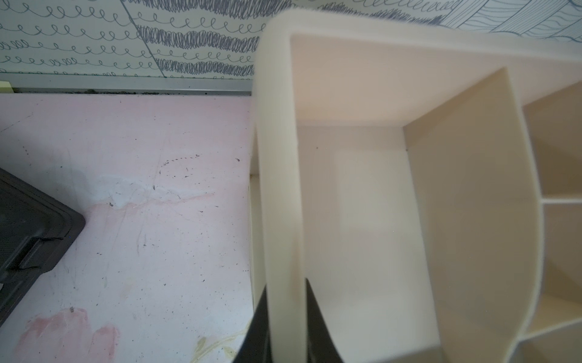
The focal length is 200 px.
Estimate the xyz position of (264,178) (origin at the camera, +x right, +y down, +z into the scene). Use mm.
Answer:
(-8, 1, 71)

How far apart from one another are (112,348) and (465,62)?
432mm

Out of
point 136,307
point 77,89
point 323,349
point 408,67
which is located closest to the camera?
point 323,349

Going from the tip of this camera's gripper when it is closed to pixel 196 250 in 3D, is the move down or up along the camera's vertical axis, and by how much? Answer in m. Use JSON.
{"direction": "down", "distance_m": 0.050}

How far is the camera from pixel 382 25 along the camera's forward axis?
0.262ft

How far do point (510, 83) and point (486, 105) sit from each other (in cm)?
1.2

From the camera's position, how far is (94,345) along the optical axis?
0.845 feet

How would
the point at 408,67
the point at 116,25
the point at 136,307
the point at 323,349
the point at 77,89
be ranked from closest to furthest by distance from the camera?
the point at 323,349 < the point at 408,67 < the point at 116,25 < the point at 136,307 < the point at 77,89

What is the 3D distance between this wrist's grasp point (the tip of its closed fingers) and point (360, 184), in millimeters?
93

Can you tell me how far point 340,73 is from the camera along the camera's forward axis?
0.300 ft

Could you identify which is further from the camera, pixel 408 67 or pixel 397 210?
pixel 397 210

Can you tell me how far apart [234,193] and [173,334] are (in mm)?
195

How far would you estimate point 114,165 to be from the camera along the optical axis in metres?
0.29

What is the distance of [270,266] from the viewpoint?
68 mm

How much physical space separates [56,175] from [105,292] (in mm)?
164

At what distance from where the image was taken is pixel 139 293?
27.6cm

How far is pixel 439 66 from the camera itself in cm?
9.5

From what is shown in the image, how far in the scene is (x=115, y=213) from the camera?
28.5 cm

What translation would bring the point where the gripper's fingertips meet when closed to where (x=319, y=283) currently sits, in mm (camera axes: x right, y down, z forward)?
(23, 22, 53)

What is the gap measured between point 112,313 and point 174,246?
0.341ft

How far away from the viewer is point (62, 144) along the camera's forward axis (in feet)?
0.94

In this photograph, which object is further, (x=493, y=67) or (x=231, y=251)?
(x=231, y=251)

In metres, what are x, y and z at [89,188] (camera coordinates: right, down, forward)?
(-0.274, 0.015, 0.284)

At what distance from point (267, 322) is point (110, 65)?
411mm

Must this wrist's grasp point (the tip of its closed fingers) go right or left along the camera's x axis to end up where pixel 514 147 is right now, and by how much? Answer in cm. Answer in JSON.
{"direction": "right", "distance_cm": 11.1}

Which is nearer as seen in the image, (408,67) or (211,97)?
(408,67)

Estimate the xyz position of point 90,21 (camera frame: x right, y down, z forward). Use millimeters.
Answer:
(-234, -173, 243)
